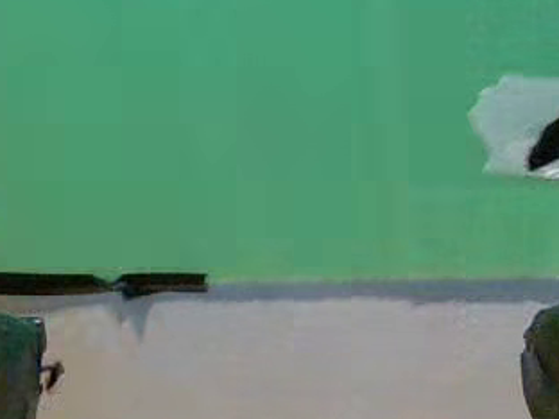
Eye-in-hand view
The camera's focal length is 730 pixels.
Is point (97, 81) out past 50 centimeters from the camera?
No.
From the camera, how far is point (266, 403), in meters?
Estimated at 0.447 meters.
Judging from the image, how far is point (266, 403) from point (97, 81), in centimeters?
Close to 21.9 centimeters.
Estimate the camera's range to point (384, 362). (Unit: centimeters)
I'd say 40.7 centimeters.
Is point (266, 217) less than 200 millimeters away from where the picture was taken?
No.
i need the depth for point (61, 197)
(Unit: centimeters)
Estimated at 41.3 centimeters.
